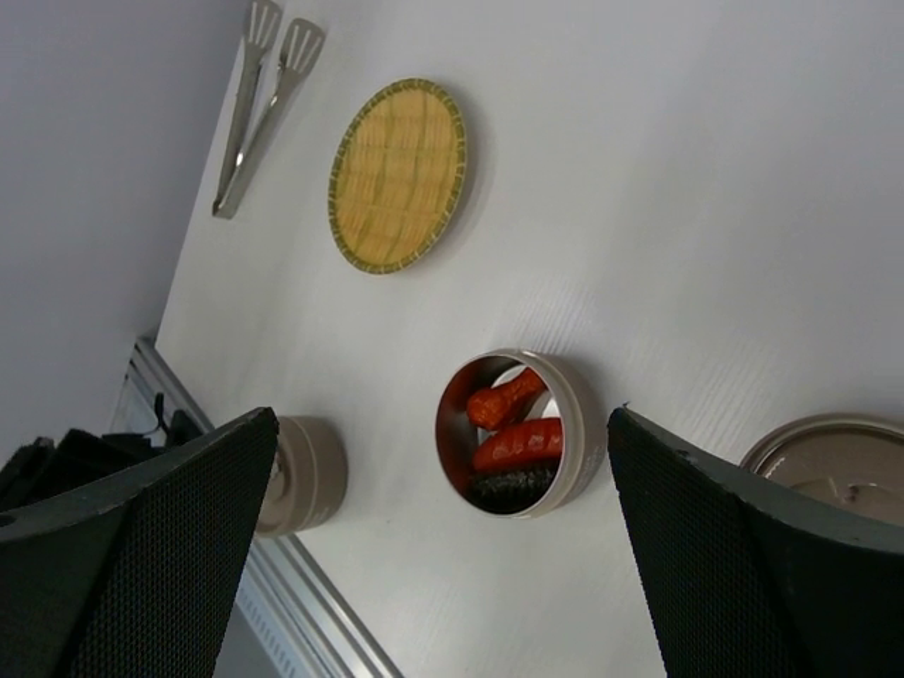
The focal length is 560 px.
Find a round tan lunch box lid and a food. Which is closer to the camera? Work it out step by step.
Round tan lunch box lid: at (308, 476), depth ≈ 51.4 cm
Food: at (497, 406), depth ≈ 39.6 cm
Depths: 39.6 < 51.4
Closer: food
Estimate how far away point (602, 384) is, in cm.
38.3
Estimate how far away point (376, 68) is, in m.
0.562
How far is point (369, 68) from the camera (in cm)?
56.8
